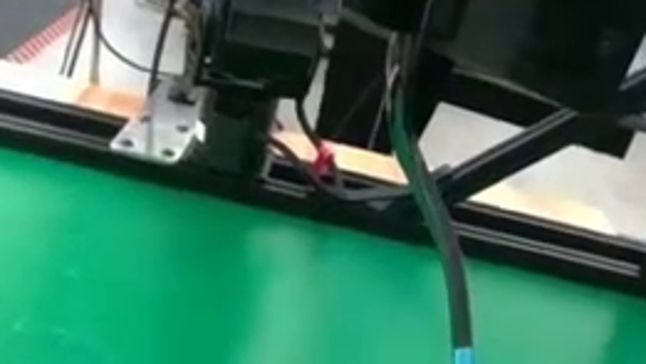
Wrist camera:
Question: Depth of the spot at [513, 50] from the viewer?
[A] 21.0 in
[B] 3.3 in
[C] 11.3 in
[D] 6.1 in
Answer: [D]

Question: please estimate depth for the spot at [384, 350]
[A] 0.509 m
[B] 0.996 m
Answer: [A]

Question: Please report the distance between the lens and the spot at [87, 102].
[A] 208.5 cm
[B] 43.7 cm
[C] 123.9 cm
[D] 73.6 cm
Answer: [D]

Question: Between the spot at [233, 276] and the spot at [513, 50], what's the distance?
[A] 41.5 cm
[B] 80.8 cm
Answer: [A]

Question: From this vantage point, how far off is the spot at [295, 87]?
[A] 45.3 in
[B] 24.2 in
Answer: [B]

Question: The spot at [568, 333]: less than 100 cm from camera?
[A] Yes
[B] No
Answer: [A]

